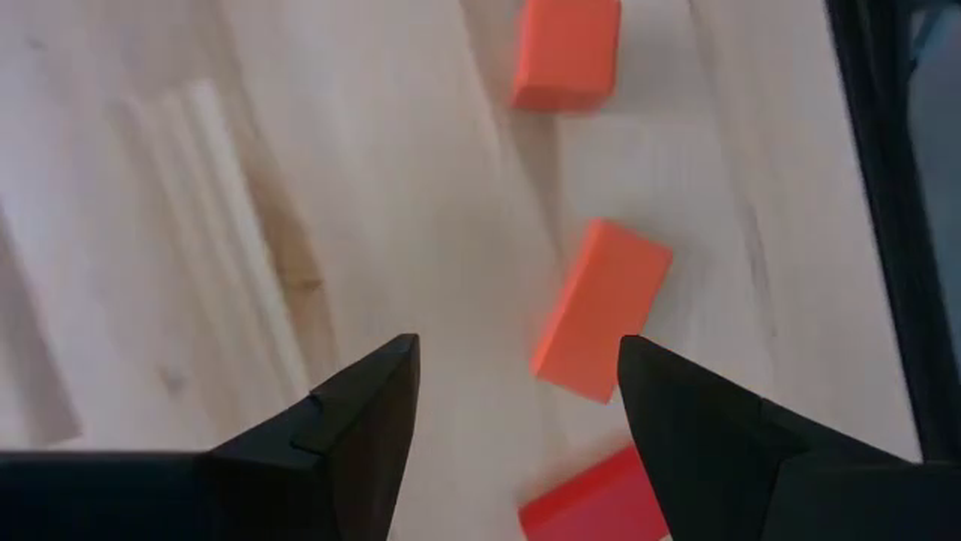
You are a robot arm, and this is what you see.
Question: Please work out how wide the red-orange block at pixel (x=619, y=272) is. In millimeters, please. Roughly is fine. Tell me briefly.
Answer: Roughly 30 millimetres.

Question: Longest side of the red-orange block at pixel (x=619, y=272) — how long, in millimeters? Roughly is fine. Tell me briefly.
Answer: close to 58 millimetres

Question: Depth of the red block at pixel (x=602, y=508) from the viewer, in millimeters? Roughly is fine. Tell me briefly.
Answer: Maybe 181 millimetres.

